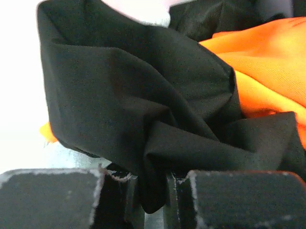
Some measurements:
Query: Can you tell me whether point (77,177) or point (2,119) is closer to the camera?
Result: point (77,177)
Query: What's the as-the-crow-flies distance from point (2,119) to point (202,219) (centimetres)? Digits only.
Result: 55.8
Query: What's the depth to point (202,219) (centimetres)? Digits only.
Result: 3.3
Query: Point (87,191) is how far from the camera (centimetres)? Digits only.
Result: 3.2
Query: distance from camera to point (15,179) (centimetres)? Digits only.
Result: 3.3
